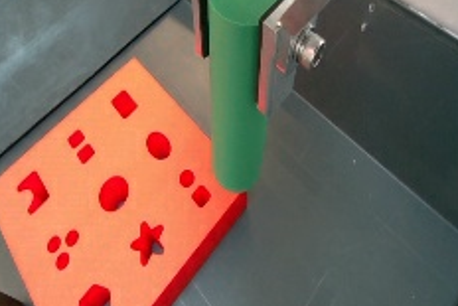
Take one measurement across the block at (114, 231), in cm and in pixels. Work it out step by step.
Physical size ≈ 23.2 cm
Endpoints: (37, 145), (175, 299)
Size in the image = √((175 - 37)² + (299 - 145)²) = 207 px
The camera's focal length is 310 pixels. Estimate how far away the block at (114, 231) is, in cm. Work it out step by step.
Distance from the camera = focal length × physical size / size in the image = 310 × 23.2 / 207 = 34.7 cm
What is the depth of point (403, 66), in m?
0.348
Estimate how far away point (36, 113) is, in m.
0.465
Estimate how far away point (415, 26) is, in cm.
32.4
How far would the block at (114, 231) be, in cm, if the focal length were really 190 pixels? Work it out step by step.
Distance from the camera = focal length × physical size / size in the image = 190 × 23.2 / 207 = 21.3 cm
